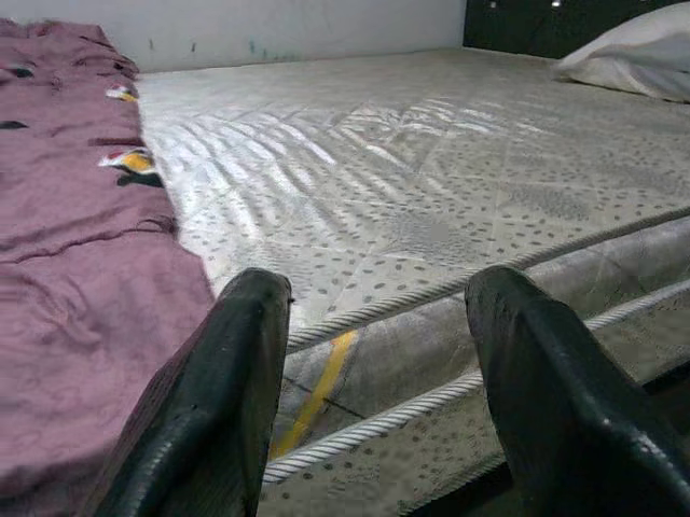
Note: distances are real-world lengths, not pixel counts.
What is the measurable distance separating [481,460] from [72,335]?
0.34 m

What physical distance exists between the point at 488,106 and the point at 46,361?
817 millimetres

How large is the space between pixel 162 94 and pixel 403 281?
92.2cm

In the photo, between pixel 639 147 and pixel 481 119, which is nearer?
pixel 639 147

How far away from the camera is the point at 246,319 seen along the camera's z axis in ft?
0.24

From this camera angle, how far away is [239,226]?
424mm

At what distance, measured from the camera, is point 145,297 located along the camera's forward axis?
0.26 m

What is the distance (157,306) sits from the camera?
254 millimetres

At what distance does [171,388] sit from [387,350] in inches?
9.76

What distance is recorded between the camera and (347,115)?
0.80m

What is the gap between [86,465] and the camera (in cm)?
20.6

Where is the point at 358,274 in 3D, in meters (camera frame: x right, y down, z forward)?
(0.010, 0.016, 0.347)

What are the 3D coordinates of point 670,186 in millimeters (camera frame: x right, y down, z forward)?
(358, -74, 483)

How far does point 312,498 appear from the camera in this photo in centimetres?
30.3

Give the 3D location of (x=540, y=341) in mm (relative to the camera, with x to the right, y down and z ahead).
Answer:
(31, 14, 69)

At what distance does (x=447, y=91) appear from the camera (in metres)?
0.98

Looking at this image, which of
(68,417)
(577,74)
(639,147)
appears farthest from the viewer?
(577,74)

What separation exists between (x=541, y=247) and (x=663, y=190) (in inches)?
8.28

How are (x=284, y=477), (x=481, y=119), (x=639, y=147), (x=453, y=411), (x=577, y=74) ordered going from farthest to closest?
(x=577, y=74)
(x=481, y=119)
(x=639, y=147)
(x=453, y=411)
(x=284, y=477)

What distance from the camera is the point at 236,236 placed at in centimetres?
40.9

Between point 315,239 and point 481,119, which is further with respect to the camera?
point 481,119

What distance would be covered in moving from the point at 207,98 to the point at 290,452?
0.88m

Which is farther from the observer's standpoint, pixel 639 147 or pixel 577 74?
pixel 577 74
